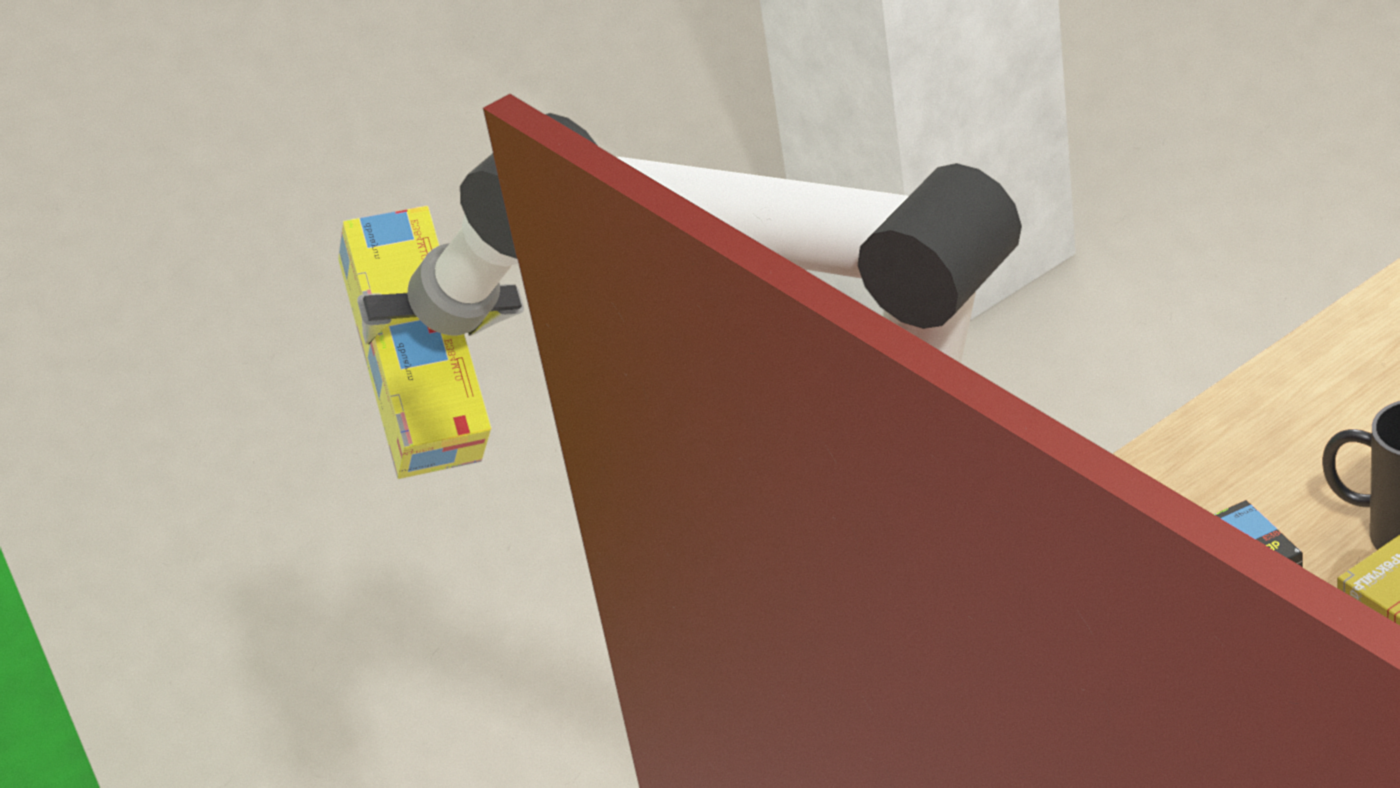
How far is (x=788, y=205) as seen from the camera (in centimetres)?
169.7

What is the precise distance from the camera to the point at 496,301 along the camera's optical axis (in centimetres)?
198.9

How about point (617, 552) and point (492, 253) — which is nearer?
point (617, 552)

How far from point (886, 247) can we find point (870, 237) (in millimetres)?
12

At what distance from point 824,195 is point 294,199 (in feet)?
8.26

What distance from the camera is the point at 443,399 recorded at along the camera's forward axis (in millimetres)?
2017

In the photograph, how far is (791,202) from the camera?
5.569 ft

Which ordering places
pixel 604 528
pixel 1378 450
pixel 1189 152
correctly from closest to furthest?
1. pixel 604 528
2. pixel 1378 450
3. pixel 1189 152

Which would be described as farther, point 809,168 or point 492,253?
point 809,168

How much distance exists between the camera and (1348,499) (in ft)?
6.37

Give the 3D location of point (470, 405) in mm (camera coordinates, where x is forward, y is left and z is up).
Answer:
(2019, 177, -9)

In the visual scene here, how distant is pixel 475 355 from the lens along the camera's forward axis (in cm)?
370.7

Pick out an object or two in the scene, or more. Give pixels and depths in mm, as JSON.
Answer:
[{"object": "mug", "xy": [1382, 473], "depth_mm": 1883}]

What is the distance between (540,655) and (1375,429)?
151.6cm

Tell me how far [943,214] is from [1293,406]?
0.57 m

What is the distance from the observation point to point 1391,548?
1829 millimetres

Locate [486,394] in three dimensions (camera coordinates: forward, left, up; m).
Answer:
(3.632, 0.296, -0.001)

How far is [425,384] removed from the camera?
6.623ft
